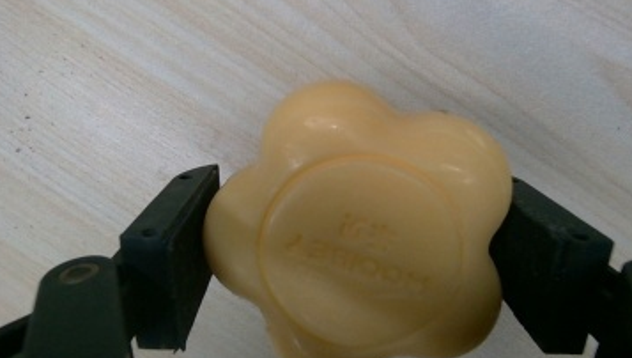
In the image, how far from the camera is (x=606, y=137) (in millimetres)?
112

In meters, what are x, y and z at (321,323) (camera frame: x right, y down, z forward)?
(0.001, 0.027, 0.073)

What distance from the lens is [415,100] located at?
0.115 meters

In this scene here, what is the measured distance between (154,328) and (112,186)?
7.6 cm

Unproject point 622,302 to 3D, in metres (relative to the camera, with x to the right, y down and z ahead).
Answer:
(0.049, 0.020, 0.062)

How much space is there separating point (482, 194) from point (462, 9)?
6.5 centimetres

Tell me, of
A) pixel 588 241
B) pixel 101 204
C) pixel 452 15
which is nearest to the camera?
pixel 588 241

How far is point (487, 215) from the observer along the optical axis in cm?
7.4

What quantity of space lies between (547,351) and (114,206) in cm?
12.9

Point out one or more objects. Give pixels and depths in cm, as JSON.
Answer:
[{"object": "pale orange flower-shaped soap", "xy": [360, 241], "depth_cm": 7.0}]

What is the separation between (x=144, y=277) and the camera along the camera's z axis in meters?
0.068

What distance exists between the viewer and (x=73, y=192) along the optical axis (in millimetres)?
132

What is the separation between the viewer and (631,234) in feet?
0.381

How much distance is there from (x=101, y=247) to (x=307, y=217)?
0.099 m

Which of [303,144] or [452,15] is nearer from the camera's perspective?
[303,144]

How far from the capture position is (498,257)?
84mm

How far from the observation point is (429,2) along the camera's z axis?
0.361ft
